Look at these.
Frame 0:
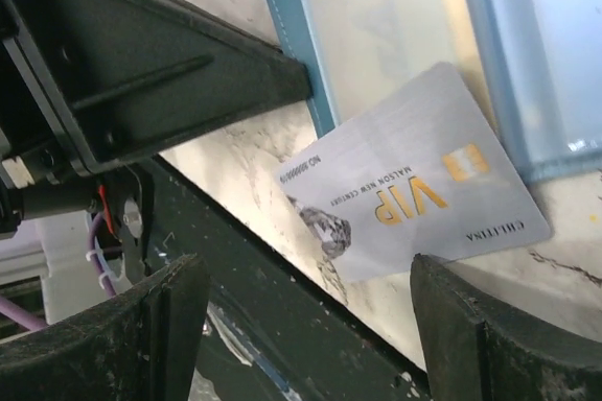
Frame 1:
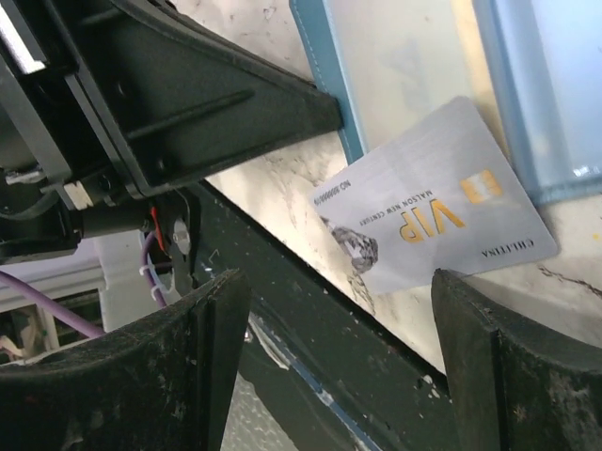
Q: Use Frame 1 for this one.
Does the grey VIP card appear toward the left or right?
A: right
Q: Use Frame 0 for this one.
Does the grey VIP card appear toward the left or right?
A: right
